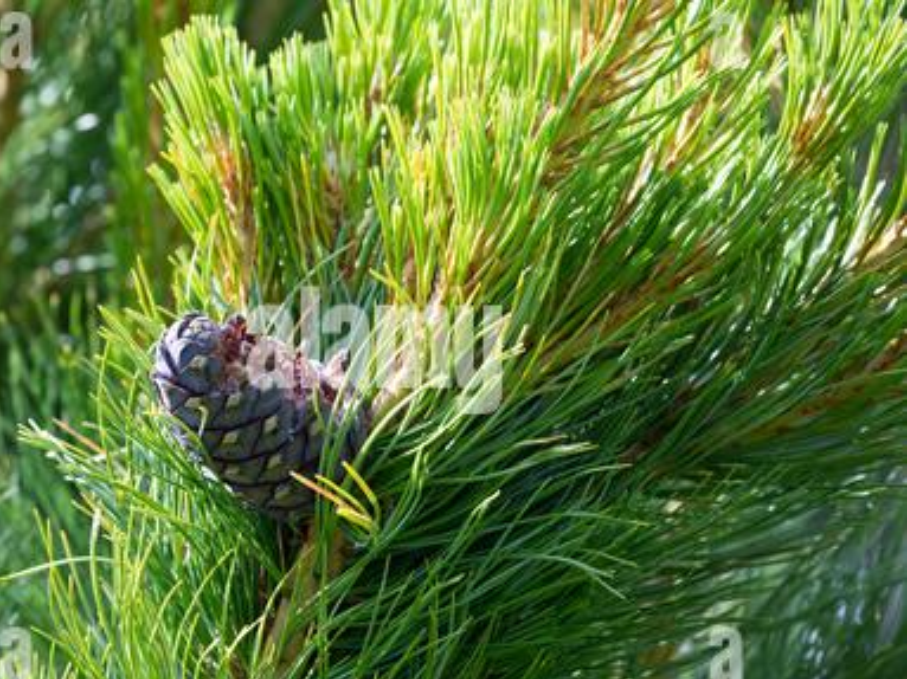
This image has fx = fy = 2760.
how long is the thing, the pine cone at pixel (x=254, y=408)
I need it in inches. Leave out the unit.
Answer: 2.7
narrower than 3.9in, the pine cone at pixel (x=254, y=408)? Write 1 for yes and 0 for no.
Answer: 1
